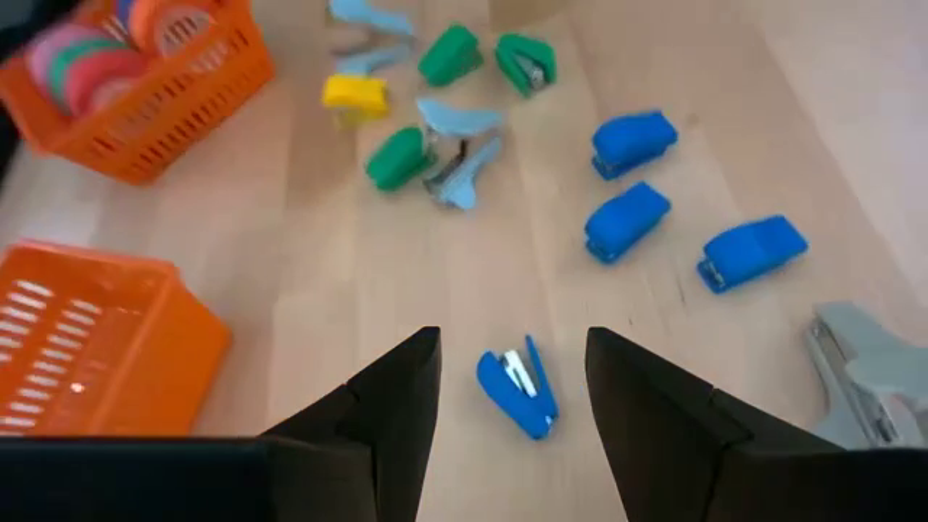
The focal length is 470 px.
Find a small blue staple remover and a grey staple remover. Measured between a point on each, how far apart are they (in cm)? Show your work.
Small blue staple remover: at (518, 392), depth ≈ 18.5 cm
Grey staple remover: at (863, 383), depth ≈ 14.2 cm
Offset across the image ≈ 10.2 cm
Depth offset = 18.5 - 14.2 = 4.3 cm
Total distance = √(offset across the image² + depth offset²) = √(10.2² + 4.3²) = 11.1 cm
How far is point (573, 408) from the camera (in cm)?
19.4
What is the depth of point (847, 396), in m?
0.166
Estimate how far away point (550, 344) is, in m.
0.208
